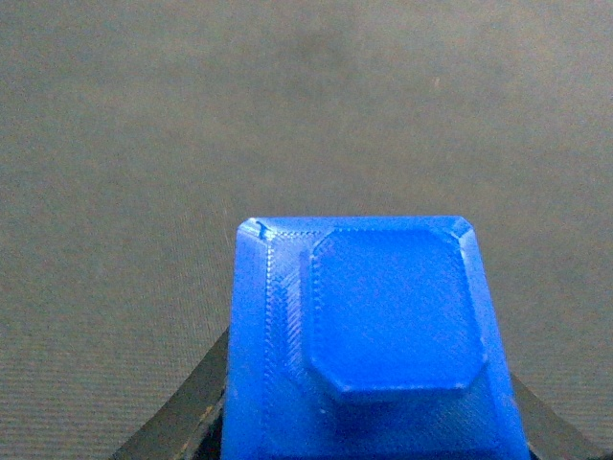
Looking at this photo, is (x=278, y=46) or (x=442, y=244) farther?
(x=278, y=46)

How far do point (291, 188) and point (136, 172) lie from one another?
114mm

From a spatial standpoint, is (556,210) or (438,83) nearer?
(556,210)

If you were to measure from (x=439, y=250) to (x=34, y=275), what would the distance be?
0.788 ft

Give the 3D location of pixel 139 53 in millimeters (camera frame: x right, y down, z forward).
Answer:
(-166, -178, 366)

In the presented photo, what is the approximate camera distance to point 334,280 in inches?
2.48

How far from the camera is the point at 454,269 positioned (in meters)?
0.07

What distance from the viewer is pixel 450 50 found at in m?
0.42

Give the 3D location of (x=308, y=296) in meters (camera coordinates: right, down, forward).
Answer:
(-0.001, 0.009, 0.061)

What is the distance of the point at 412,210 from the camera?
11.07 inches

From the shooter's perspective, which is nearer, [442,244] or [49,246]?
[442,244]

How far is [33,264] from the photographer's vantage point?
8.92 inches

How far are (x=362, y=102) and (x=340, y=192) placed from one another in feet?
0.40

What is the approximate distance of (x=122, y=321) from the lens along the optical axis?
0.688 feet

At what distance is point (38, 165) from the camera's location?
10.88 inches

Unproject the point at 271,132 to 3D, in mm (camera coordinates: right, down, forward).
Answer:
(-36, -89, 322)

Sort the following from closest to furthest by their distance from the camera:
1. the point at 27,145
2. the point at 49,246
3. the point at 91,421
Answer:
the point at 91,421 → the point at 49,246 → the point at 27,145

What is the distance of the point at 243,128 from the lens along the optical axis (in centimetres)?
32.1

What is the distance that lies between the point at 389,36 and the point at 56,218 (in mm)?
369

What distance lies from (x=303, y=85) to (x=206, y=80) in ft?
0.29

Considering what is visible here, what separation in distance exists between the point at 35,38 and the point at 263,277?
43.7 centimetres

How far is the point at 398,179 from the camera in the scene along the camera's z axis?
30.0 cm

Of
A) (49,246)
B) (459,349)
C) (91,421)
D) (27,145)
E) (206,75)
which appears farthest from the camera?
(206,75)
